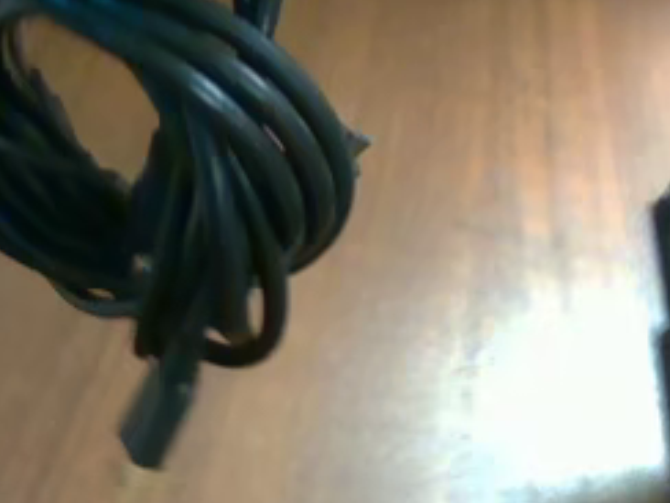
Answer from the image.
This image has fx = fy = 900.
Of the point at <20, 133> and the point at <462, 410>, the one nearer the lens is the point at <20, 133>.
The picture puts the point at <613, 149> at a depth of 663 mm.
Of the point at <111, 20> and the point at <344, 369>, the one nearer the lens is the point at <111, 20>.
Checking the point at <314, 213> against the point at <72, 449>, the one with less depth is the point at <314, 213>.
The point at <462, 410> and the point at <72, 449> are 207 mm apart.
The point at <111, 20> and the point at <20, 133> are 51 mm apart.
